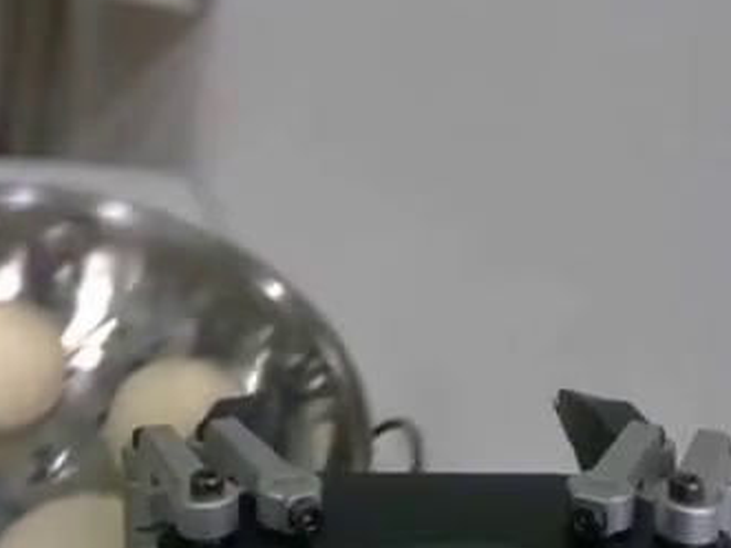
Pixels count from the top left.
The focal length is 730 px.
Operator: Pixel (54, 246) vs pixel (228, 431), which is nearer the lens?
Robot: Pixel (228, 431)
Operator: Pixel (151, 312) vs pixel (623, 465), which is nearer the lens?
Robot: Pixel (623, 465)
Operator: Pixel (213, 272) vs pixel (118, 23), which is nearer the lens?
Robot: Pixel (213, 272)
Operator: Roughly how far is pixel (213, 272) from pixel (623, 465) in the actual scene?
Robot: 319 millimeters
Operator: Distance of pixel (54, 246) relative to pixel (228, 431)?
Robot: 310 millimeters
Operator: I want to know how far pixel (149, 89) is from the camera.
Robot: 1069 millimeters
